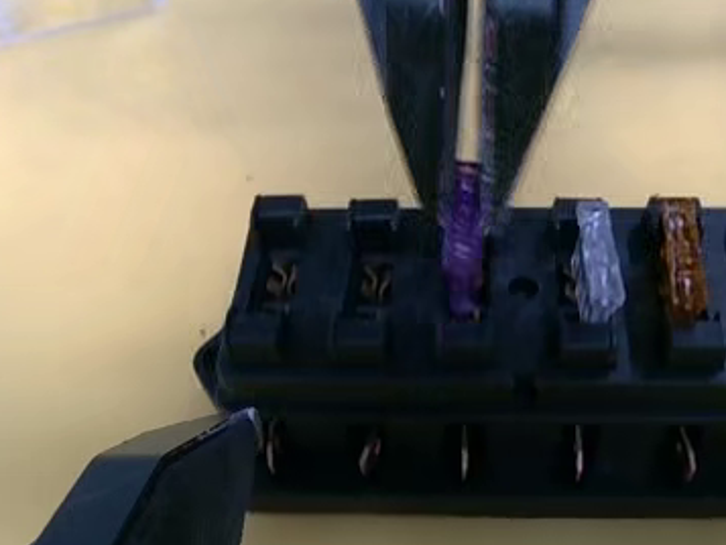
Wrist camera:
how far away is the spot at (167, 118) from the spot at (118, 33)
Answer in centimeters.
About 4.4 cm.

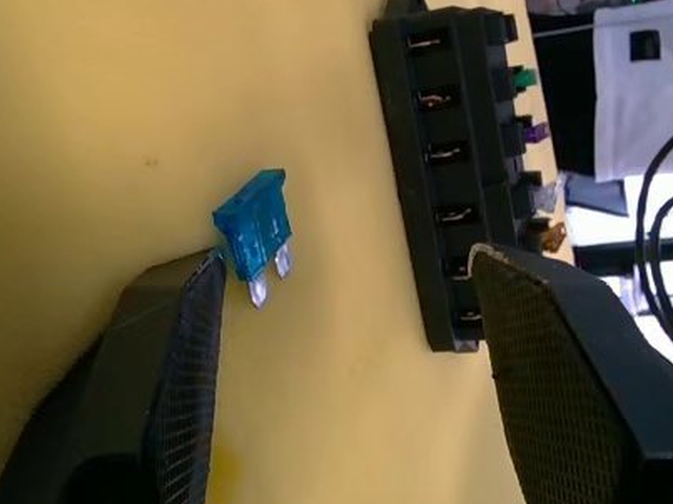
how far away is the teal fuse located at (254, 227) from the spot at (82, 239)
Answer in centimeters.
About 3.5 cm.

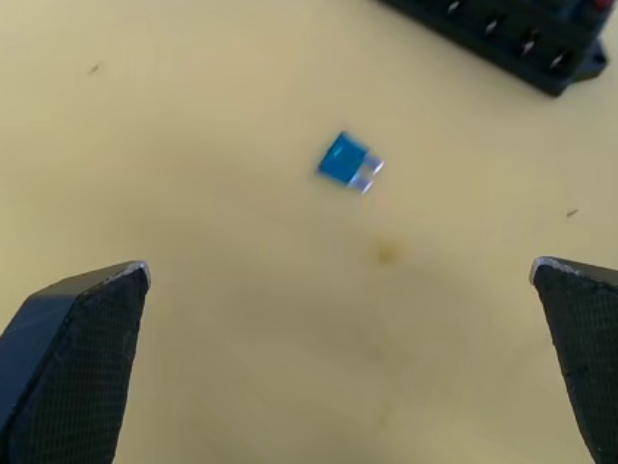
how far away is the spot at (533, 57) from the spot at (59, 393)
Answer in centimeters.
About 21.7 cm.

